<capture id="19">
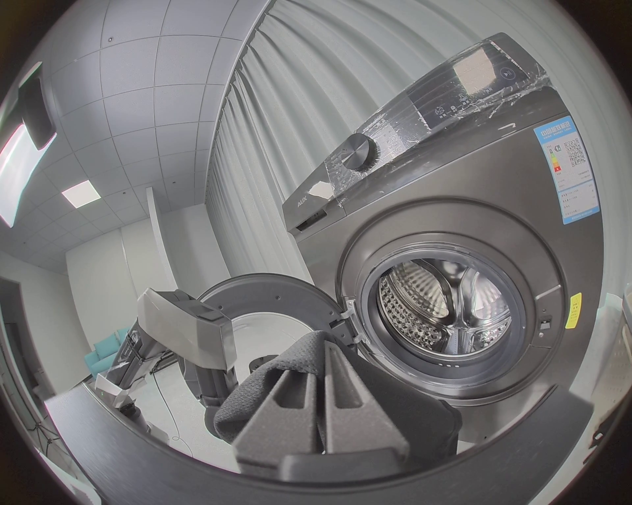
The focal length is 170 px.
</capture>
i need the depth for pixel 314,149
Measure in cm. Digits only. 95.6
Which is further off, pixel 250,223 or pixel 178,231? pixel 178,231
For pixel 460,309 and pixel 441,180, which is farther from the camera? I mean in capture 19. pixel 460,309
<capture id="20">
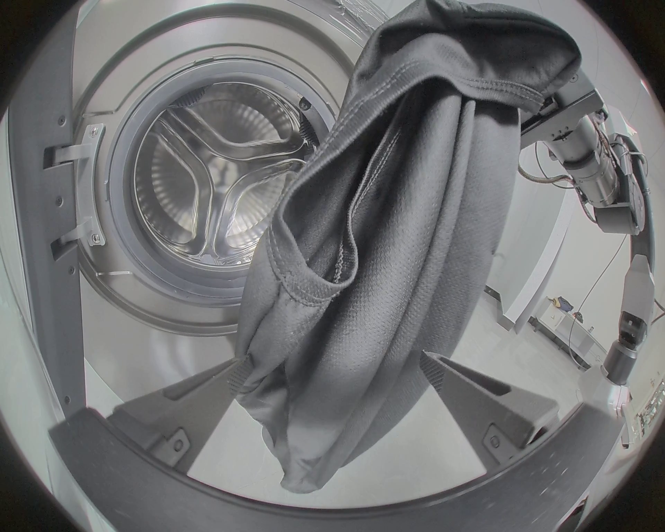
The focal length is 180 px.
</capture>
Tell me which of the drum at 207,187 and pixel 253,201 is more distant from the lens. pixel 253,201
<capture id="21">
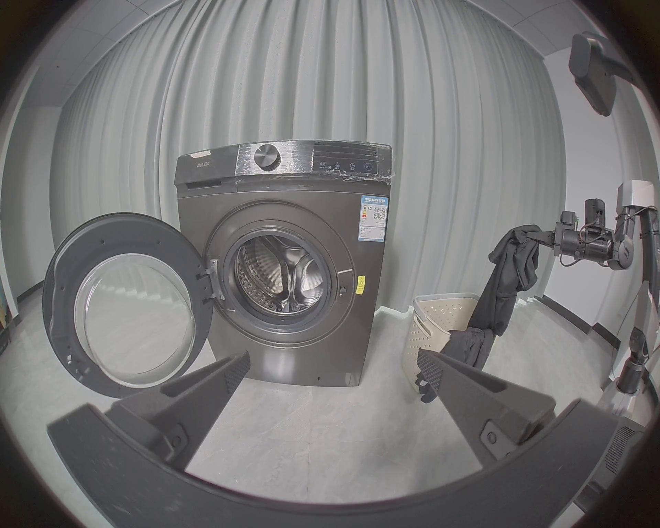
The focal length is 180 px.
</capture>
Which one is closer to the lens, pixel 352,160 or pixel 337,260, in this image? pixel 352,160
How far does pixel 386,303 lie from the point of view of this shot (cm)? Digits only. 120.4
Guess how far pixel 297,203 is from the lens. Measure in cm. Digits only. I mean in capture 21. 41.1
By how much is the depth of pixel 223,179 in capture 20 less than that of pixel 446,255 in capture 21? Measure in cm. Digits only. 68.9
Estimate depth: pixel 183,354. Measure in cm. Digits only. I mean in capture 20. 23.2
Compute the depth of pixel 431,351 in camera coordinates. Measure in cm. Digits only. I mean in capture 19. 34.8
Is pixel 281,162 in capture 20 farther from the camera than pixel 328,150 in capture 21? Yes
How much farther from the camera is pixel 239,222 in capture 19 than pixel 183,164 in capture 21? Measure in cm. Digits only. 185.7
